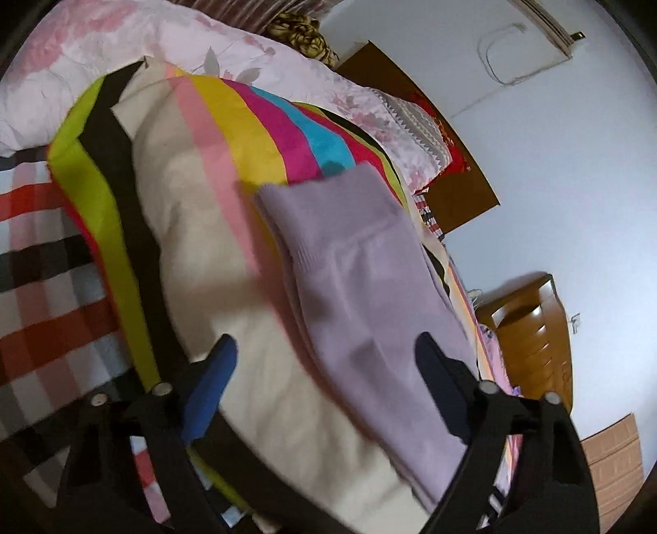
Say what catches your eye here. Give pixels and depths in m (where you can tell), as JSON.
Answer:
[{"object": "blanket", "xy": [184, 205], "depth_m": 0.128}, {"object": "pants", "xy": [369, 287]}, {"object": "checked cover", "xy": [41, 287]}, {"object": "flowered quilt", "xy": [122, 54]}]

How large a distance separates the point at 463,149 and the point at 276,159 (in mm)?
1590

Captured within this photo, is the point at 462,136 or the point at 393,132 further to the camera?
the point at 462,136

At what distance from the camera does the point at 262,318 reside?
0.136 metres

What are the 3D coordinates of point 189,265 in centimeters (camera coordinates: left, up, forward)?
(7.2, 0.3, 12.0)

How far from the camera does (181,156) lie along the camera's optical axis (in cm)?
13.3

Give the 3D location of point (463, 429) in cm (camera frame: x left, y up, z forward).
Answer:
(-4.4, -5.1, 6.2)

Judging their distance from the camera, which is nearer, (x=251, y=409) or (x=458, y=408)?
(x=458, y=408)

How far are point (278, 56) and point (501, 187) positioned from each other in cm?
146.8

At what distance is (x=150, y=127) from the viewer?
0.134 m

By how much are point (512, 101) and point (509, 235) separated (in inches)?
36.37

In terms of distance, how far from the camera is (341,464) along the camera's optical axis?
116 mm

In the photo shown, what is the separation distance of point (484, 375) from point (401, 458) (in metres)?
0.424

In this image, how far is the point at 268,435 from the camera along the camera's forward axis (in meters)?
0.107

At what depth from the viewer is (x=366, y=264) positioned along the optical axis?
0.566 ft

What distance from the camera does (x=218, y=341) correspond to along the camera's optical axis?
0.097 metres

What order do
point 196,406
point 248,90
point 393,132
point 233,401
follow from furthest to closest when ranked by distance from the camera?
point 393,132
point 248,90
point 233,401
point 196,406

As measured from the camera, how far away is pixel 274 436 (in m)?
0.108
